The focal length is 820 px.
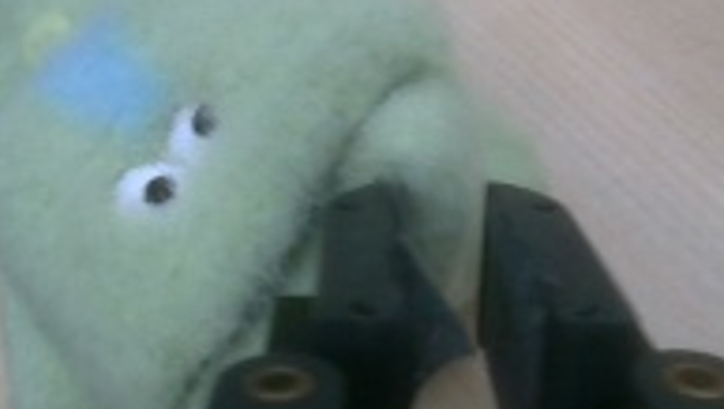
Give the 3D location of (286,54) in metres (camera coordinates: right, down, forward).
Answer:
(-0.008, -0.017, 0.092)

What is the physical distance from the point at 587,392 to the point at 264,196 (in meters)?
0.04

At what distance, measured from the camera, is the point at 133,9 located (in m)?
0.10

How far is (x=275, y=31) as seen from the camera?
3.67 inches

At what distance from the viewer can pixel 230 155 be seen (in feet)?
0.30

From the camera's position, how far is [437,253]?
0.298ft

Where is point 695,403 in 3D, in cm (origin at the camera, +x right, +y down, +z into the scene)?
(2.7, 1.6, 6.5)

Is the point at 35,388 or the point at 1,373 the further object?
the point at 1,373

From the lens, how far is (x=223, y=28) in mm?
96

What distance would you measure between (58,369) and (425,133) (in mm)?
55

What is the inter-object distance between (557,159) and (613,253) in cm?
2.0

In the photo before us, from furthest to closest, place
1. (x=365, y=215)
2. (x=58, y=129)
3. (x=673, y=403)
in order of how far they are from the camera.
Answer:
(x=58, y=129) > (x=365, y=215) > (x=673, y=403)

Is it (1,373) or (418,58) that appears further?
(1,373)

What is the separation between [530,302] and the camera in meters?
0.08

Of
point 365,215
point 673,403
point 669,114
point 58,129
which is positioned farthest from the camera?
point 669,114

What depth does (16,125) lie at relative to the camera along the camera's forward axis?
0.377 ft

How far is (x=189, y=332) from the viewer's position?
89 mm

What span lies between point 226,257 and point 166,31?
0.098 ft

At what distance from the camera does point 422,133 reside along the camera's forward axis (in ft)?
0.29

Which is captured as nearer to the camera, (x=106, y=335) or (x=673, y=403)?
(x=673, y=403)

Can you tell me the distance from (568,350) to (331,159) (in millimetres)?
33

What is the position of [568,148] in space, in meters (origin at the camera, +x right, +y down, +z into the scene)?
(0.038, -0.010, 0.150)
